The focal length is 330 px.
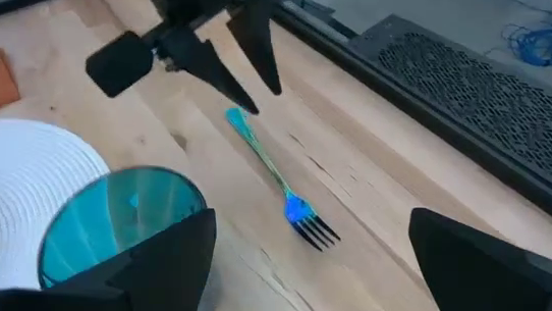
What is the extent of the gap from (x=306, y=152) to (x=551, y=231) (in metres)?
0.233

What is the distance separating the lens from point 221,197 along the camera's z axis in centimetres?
31.8

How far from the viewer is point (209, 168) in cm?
34.0

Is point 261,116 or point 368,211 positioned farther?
point 261,116

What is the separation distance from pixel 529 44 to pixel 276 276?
1977 mm

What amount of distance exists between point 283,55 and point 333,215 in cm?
24.6

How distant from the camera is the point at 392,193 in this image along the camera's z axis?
0.315 m

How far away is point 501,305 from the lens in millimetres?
66

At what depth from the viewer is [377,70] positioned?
0.410 m

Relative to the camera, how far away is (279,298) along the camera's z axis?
259 millimetres

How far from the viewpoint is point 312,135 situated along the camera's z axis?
0.363 metres

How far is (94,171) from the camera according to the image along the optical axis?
13.24 inches

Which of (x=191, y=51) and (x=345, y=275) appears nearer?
(x=191, y=51)

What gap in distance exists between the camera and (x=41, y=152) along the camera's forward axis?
0.354 metres

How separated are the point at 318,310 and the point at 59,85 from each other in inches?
16.27

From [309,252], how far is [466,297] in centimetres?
21.2

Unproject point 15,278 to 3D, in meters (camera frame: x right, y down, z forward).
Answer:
(-0.215, 0.102, 0.271)

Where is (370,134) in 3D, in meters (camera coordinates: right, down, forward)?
(0.104, -0.023, 0.362)

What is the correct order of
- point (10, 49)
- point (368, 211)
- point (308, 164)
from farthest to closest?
point (10, 49)
point (308, 164)
point (368, 211)

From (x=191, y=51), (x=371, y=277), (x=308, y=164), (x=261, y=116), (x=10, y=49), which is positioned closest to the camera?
(x=191, y=51)

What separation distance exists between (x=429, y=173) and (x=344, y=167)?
8.4 cm

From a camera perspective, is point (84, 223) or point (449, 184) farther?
point (449, 184)

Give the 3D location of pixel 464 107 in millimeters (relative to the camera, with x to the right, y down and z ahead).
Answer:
(340, -86, 586)
